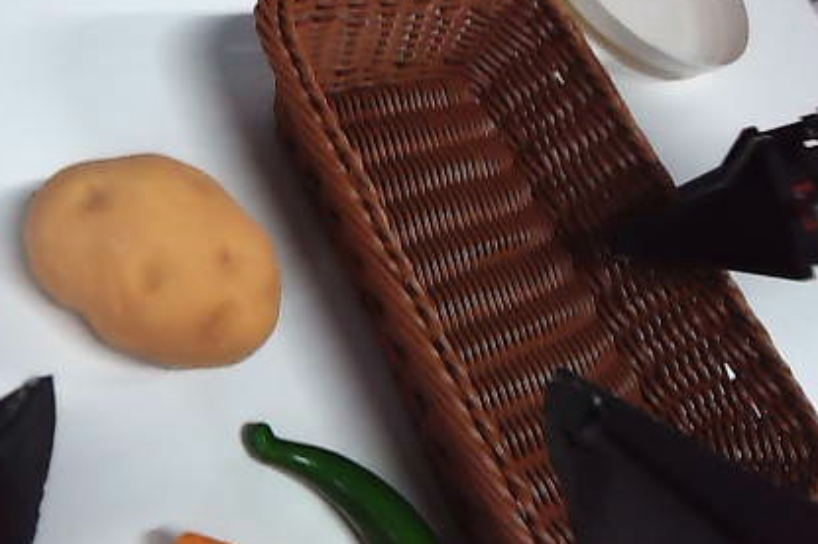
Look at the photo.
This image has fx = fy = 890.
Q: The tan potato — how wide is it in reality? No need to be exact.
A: 0.09 m.
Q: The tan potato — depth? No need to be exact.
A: 0.29 m.
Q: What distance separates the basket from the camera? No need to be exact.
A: 0.45 m.
